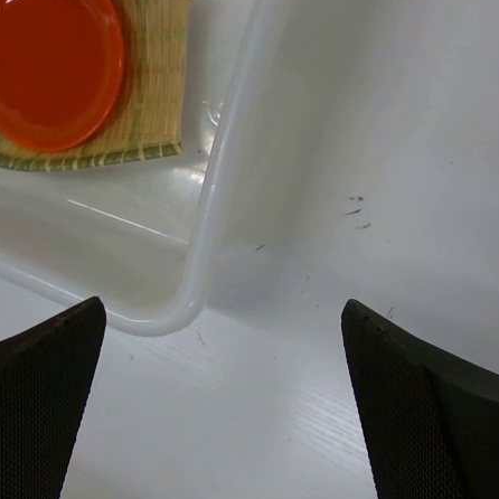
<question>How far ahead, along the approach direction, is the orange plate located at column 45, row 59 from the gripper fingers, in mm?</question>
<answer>Approx. 269 millimeters.</answer>
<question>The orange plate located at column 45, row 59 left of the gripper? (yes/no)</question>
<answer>Yes.</answer>
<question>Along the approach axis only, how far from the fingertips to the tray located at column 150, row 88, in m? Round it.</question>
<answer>Approx. 0.24 meters.</answer>
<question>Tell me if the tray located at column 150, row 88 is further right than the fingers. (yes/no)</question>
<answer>No.</answer>
